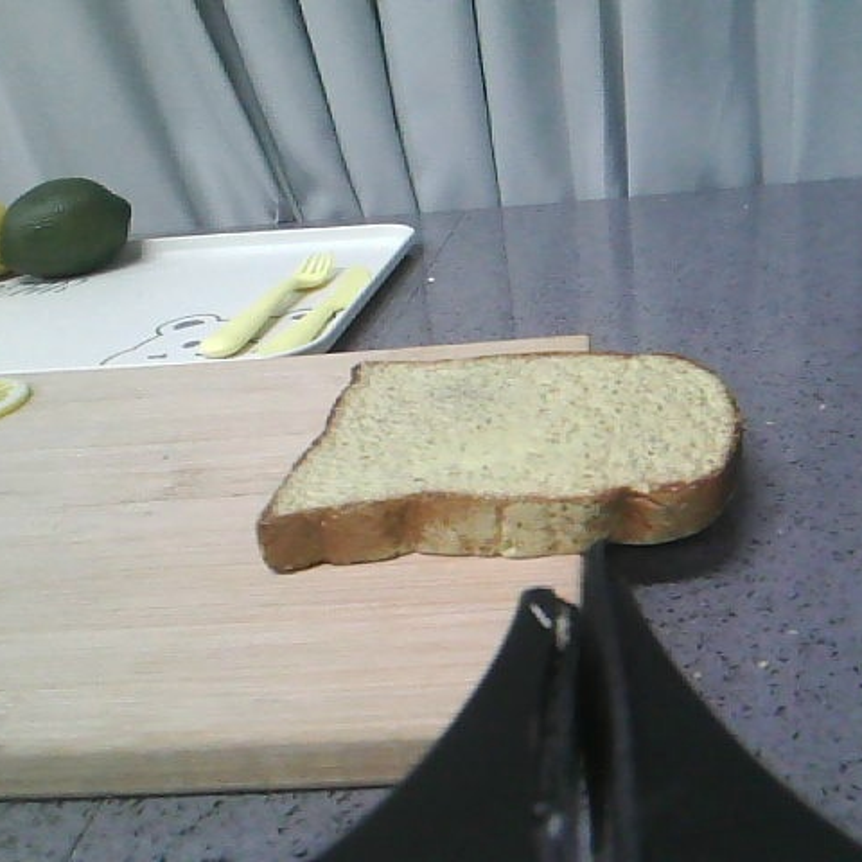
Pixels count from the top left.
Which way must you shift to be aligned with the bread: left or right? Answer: left
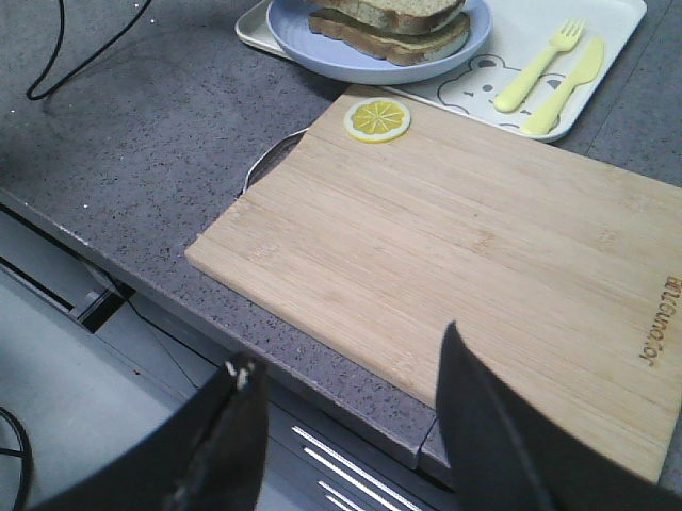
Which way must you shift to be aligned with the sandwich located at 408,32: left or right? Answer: right
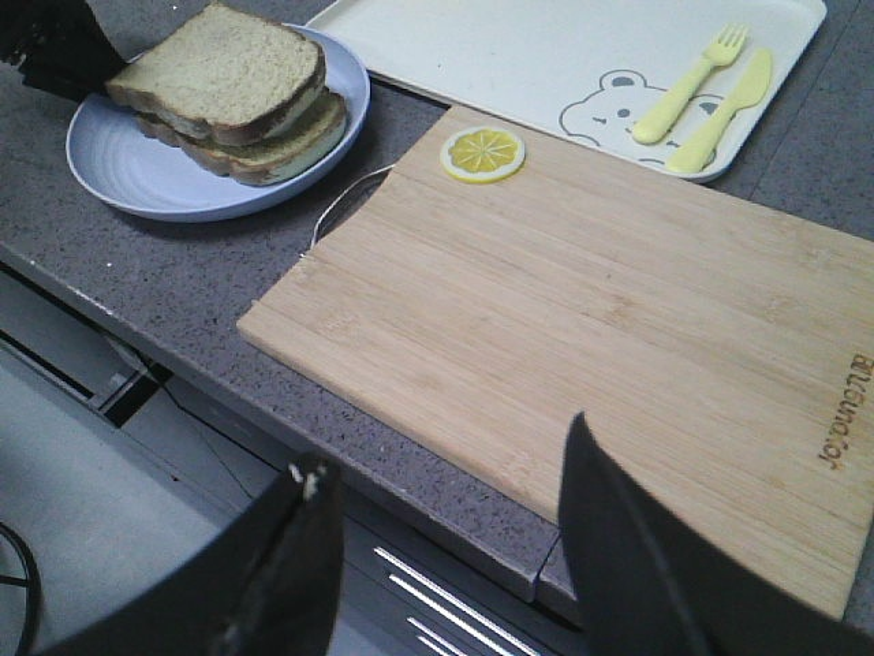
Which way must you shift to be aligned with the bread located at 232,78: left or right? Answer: left
